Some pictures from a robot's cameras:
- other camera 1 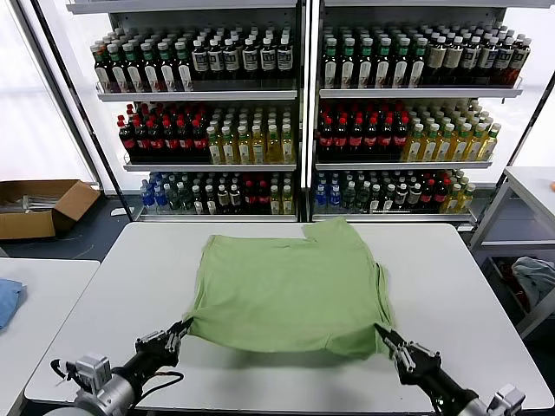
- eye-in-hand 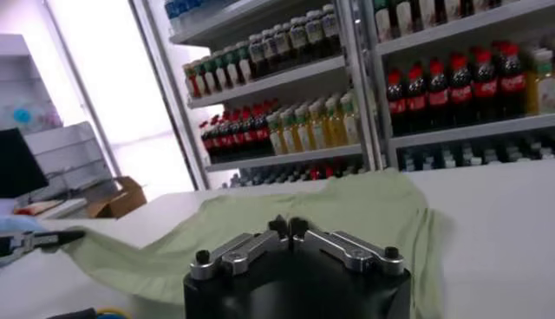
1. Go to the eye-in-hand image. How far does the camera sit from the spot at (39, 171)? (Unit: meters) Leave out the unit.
1.50
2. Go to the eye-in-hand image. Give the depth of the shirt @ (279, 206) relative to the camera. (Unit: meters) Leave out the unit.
0.64
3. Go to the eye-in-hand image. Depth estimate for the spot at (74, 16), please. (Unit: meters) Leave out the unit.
2.61
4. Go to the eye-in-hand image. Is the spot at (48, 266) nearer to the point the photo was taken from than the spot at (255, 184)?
yep
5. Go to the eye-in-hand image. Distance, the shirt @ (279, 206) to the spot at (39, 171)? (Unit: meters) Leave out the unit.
1.53
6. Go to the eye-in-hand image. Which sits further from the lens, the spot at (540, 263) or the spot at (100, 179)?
spot at (100, 179)
